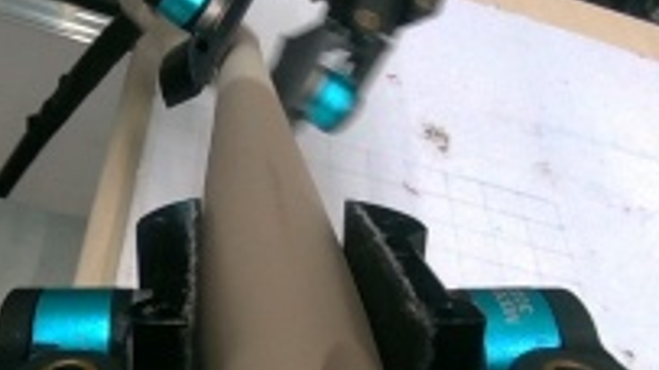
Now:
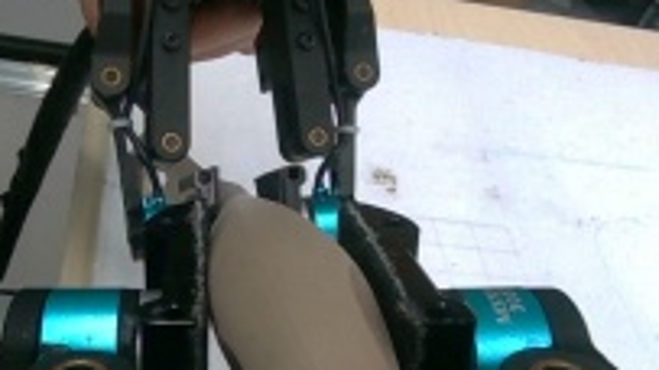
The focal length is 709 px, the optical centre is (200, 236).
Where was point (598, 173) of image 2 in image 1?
[649, 166]
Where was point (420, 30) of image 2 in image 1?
[483, 2]
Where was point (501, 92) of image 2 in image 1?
[559, 73]
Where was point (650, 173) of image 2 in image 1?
out of view
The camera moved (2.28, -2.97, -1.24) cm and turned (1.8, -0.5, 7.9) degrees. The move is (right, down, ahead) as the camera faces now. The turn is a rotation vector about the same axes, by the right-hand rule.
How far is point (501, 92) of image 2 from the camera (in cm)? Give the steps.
In image 1: (559, 73)
Lens distortion: small
With the camera's turn undone = (559, 73) rotated by (-1.8, 0.5, -7.9) degrees = (540, 48)
Shift in y = 48 - 92 = -44 px
Pixels from centre = 48 - 236 = -188 px
Depth = (focal length * move down - pixels from centre * move ahead) / shift = (709 * (-2.97) - (-188) * (-1.24)) / (-44) = (-2105.73 - 233.12) / (-44) = -2338.85 / (-44) = 53.2 cm
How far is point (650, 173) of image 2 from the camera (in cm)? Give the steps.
In image 1: out of view, so can't triangulate
Depth by eye: about 48.6 cm
